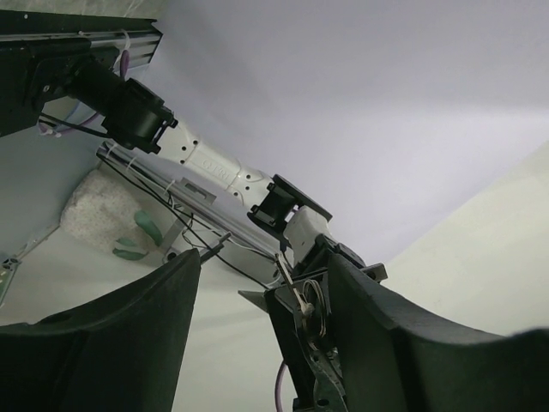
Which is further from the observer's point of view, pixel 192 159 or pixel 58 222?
pixel 58 222

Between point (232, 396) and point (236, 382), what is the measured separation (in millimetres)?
113

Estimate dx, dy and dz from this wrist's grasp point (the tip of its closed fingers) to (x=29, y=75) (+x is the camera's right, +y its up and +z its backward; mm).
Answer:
(-279, 173, -238)

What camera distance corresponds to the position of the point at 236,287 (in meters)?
1.123

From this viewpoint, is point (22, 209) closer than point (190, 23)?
Yes

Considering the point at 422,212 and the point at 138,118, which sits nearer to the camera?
the point at 138,118

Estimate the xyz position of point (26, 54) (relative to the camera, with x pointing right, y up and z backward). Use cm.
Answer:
(-27.3, 16.9, -36.6)

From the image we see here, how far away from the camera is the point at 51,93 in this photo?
0.442 m

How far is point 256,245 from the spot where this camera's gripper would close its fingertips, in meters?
0.779

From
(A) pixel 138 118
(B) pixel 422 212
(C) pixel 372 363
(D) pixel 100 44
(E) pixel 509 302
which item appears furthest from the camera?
(E) pixel 509 302

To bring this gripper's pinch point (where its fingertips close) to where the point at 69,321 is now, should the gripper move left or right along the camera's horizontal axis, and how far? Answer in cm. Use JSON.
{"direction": "left", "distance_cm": 3.3}

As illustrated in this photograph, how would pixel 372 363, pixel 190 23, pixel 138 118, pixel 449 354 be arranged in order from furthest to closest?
pixel 190 23
pixel 138 118
pixel 372 363
pixel 449 354

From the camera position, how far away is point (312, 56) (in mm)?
716

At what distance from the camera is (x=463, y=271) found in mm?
1055

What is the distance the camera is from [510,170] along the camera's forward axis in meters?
0.851

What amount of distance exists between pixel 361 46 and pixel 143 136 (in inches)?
19.44

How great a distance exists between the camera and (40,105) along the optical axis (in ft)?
1.460

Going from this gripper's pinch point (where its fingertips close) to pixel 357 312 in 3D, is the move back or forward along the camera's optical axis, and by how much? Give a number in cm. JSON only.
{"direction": "back", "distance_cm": 6.6}

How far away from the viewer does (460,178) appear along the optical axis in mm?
871

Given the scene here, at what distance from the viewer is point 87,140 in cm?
71.1

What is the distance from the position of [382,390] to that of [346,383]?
29 mm

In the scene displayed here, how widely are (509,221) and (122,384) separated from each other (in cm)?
111.8

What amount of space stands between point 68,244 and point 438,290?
1.217m

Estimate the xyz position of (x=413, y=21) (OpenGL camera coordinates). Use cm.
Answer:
(28.4, 37.6, -67.2)

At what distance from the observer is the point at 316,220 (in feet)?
1.743

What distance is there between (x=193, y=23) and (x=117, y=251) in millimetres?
630

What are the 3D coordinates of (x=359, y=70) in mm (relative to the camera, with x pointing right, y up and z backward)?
(189, 300, -729)
